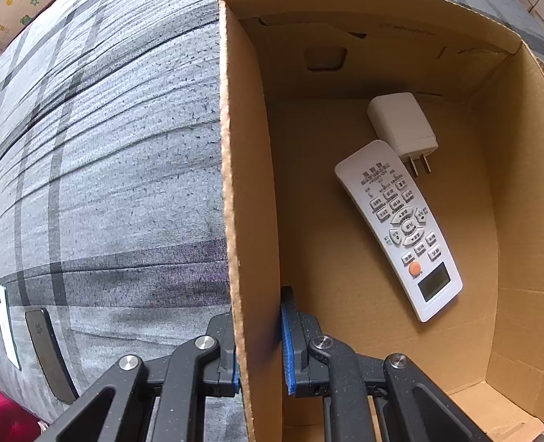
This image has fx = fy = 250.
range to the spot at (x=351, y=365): 7 centimetres.
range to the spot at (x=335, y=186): 18 centimetres.
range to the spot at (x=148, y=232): 20 centimetres.
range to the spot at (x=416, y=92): 17 centimetres.
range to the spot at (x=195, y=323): 19 centimetres.
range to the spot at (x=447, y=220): 17 centimetres.
